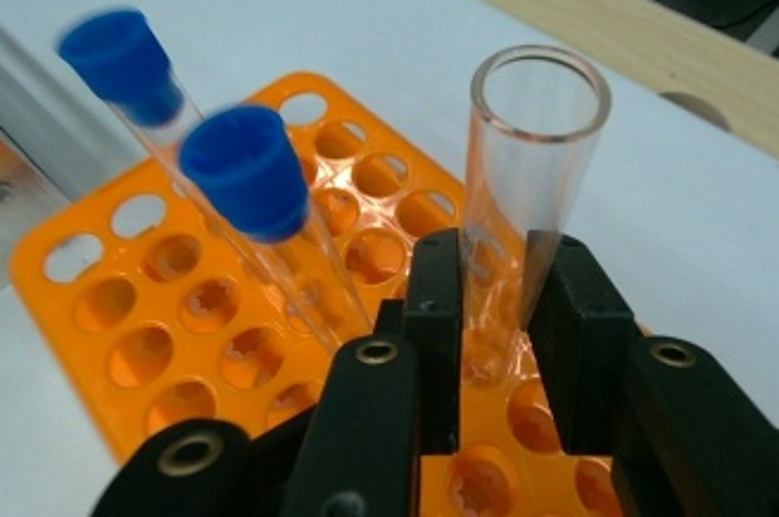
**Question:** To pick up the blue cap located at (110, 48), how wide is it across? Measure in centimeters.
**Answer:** roughly 1.6 centimeters

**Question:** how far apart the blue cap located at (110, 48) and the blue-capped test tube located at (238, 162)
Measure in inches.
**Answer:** Estimated: 1.7 inches.

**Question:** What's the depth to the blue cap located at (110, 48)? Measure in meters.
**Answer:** Somewhere near 0.094 meters.

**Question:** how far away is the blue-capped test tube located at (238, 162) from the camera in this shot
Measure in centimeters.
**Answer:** Somewhere near 7.5 centimeters.

